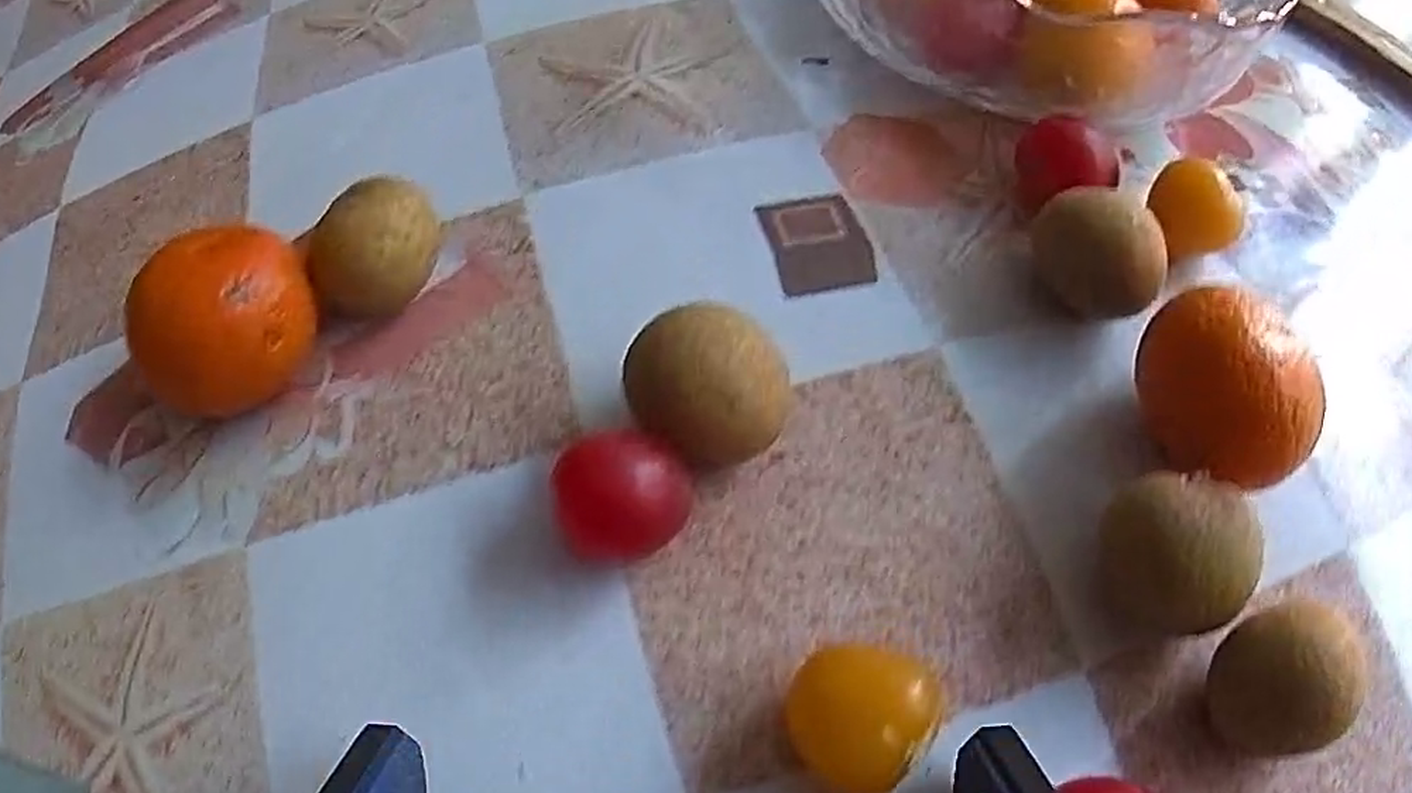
1. Give the 3D distance separating the yellow cherry tomato near (863, 711) and the red cherry tomato near (620, 488).
(A) 4.6 centimeters
(B) 2.3 centimeters
(C) 3.3 centimeters
(D) 6.6 centimeters
(A) 4.6 centimeters
2. Confirm or deny: the red cherry tomato near (620, 488) is wider than 1 centimeter.
(A) Yes
(B) No
(A) Yes
3. Grasp planning: width of the yellow cherry tomato near (863, 711)?
2.0 centimeters
